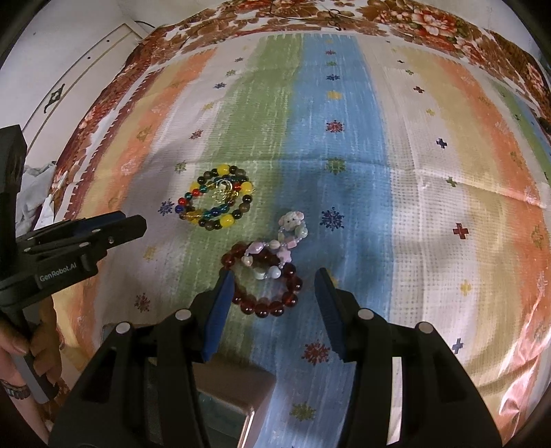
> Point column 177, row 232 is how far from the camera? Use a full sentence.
The distance from the camera to point column 177, row 232 is 21.7 centimetres.
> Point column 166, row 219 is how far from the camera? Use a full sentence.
The distance from the camera to point column 166, row 219 is 22.5 centimetres.
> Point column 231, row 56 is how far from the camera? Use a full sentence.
The distance from the camera to point column 231, row 56 is 35.6 centimetres.
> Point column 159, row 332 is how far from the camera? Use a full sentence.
The distance from the camera to point column 159, row 332 is 6.2 centimetres.
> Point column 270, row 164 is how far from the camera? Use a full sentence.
The distance from the camera to point column 270, row 164 is 22.1 centimetres.
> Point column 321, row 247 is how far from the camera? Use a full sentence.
The distance from the camera to point column 321, row 247 is 18.1 centimetres.
